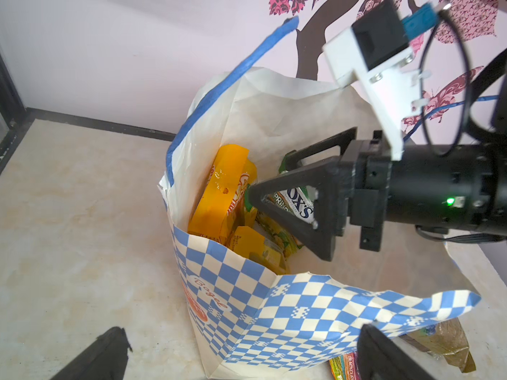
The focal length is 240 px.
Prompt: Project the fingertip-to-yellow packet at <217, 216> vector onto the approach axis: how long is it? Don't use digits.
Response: Twenty-two centimetres.

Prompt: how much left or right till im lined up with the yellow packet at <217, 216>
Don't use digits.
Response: Left: three centimetres.

